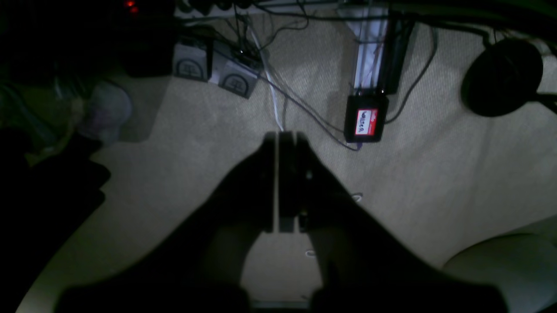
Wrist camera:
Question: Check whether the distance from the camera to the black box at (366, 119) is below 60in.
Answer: yes

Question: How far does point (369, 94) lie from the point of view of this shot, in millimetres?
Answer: 598mm

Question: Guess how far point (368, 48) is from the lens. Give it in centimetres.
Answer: 54.4cm

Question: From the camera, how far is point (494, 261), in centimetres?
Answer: 85.7cm

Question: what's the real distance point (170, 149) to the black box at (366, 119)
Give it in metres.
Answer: 0.603m

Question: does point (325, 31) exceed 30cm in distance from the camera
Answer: yes

